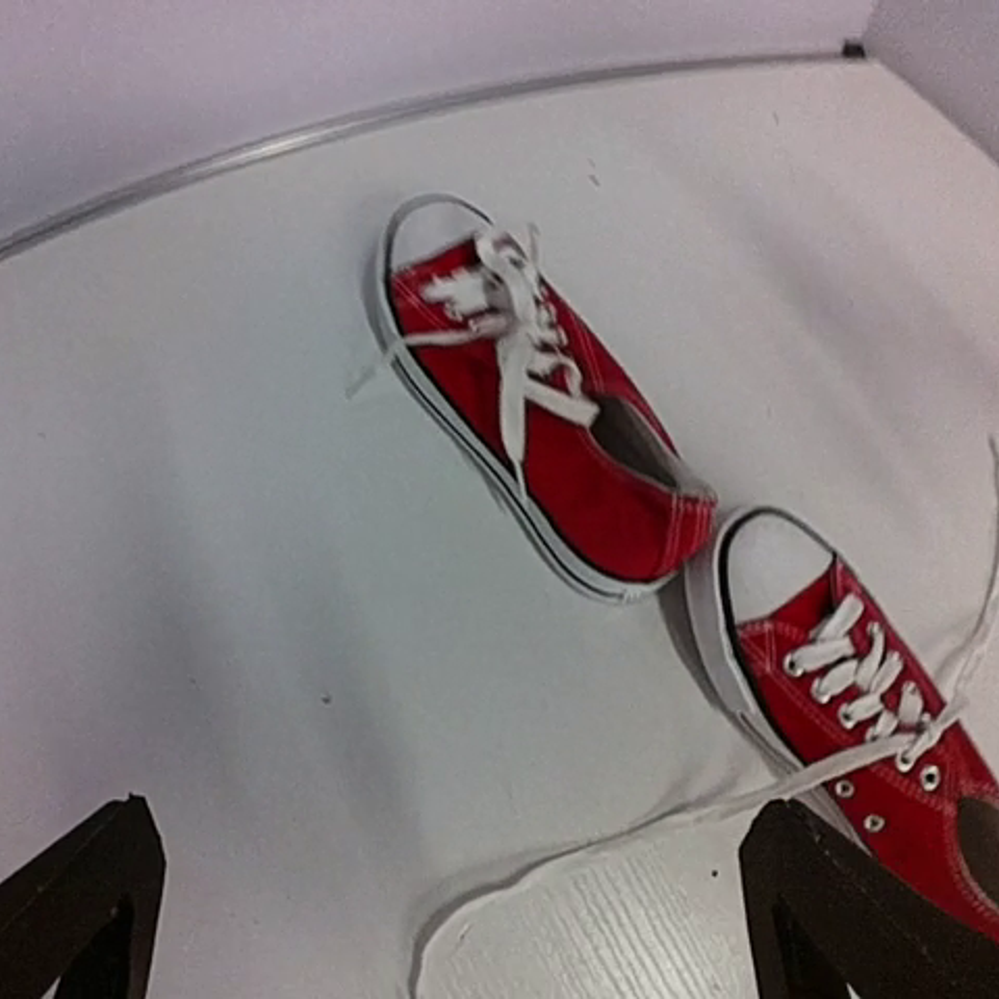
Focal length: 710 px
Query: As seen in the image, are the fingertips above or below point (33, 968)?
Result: above
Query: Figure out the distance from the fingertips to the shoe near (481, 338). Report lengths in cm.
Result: ~27.1 cm
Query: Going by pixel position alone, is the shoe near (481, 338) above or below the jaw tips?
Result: above
